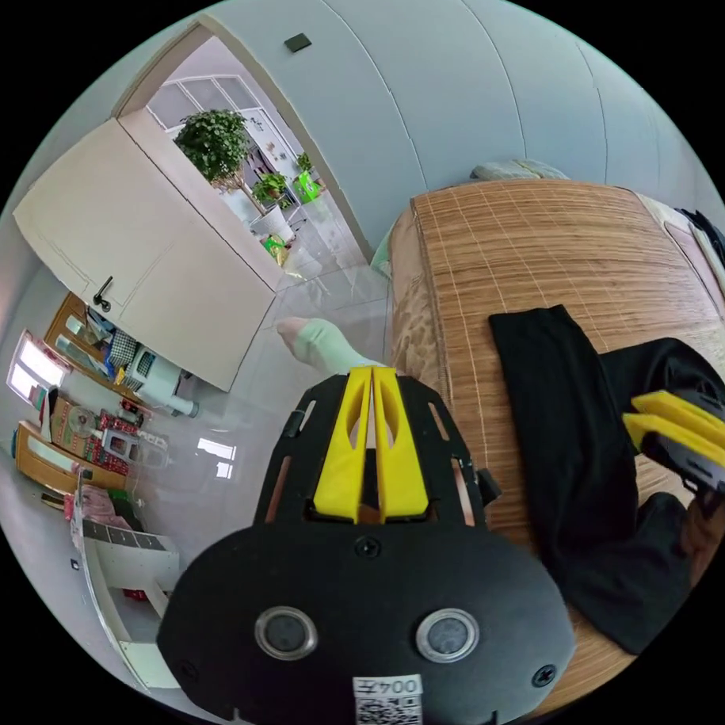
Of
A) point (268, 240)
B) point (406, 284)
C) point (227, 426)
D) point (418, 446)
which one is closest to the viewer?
point (418, 446)

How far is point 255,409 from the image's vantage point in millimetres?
1589

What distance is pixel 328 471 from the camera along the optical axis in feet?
0.226

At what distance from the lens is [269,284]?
2.173 meters

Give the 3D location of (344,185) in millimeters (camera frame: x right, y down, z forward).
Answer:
(-125, -1140, 1189)

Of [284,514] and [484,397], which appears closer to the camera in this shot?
[284,514]

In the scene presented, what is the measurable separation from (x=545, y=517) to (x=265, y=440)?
157.4 centimetres

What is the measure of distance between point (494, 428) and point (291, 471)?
13.40 inches

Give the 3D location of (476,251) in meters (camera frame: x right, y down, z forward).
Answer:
(0.279, -0.277, 0.474)

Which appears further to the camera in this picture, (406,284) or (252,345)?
(252,345)

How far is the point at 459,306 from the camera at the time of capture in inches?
16.89

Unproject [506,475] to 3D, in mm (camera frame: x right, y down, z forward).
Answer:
(218, 169, 270)

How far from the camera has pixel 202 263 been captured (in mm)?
1462

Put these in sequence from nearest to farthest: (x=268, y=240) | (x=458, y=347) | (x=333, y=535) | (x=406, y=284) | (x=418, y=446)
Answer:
1. (x=333, y=535)
2. (x=418, y=446)
3. (x=458, y=347)
4. (x=406, y=284)
5. (x=268, y=240)

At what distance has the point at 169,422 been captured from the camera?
81.24 inches

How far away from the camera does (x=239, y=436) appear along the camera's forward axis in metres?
1.537

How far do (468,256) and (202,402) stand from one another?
2.474 m

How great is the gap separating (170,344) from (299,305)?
1.132 m

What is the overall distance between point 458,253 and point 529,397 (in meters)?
0.384

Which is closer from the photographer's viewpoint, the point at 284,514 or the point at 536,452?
the point at 284,514

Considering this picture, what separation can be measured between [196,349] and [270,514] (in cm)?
196.4

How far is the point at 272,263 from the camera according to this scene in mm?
2210

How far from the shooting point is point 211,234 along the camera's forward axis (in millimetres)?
1487
